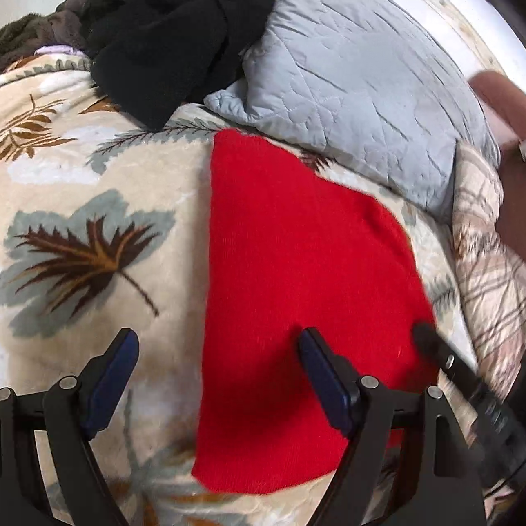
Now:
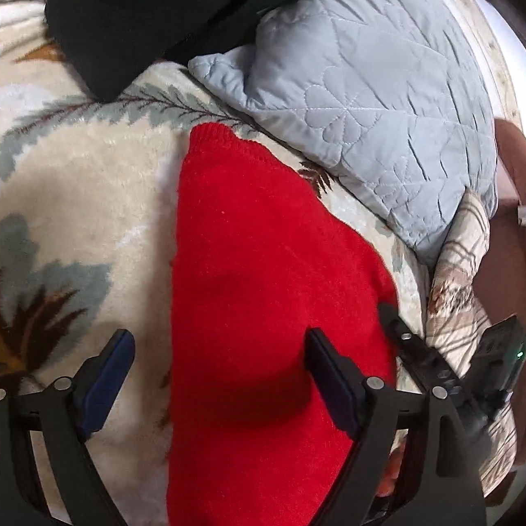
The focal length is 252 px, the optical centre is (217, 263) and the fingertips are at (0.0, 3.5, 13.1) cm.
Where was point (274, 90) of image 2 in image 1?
[262, 104]
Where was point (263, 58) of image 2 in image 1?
[251, 85]
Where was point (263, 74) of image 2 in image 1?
[252, 96]
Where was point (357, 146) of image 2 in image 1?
[334, 127]
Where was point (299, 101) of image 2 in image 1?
[280, 107]
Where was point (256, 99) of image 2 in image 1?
[253, 113]
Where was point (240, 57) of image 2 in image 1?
[237, 89]
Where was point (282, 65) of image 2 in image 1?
[262, 86]
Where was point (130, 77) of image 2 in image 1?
[167, 115]
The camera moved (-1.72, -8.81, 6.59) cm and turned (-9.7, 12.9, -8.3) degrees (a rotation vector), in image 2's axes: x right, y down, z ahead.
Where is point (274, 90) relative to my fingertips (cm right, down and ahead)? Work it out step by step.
Match in image 1: (262, 104)
Lens distortion: too large to triangulate
Estimated depth ≈ 16.9 cm
Right of the camera ≈ 4.7 cm
Down from the camera ≈ -14.4 cm
Offset = (right, down, depth) − fingertips = (4.7, -14.4, 16.9) − (0.0, 3.5, 13.1) = (4.7, -17.9, 3.8) cm
Would the fingertips close on that exact spot? no
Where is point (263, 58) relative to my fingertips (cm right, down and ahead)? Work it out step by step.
Match in image 1: (251, 85)
Lens distortion: large, but it has little effect on this depth
Without the rotation = (251, 85) rotated by (9.7, -12.9, 8.3) degrees = (227, 20)
Shift in y = 20 − 58 = -38 px
Pixels from centre = 20 − 263 = -243 px
Depth = (focal length × move down − pixels from centre × move ahead) ÷ shift = (252 × (-8.81) − (-243) × 6.59) ÷ (-38) = (-2220.12 − (-1601.37)) ÷ (-38) = -618.75 ÷ (-38) = 16.3 cm
Right of the camera ≈ 4.0 cm
Down from the camera ≈ -17.9 cm
Offset = (right, down, depth) − fingertips = (4.0, -17.9, 16.3) − (0.0, 3.5, 13.1) = (4.0, -21.4, 3.2) cm
Would the fingertips close on that exact spot? no
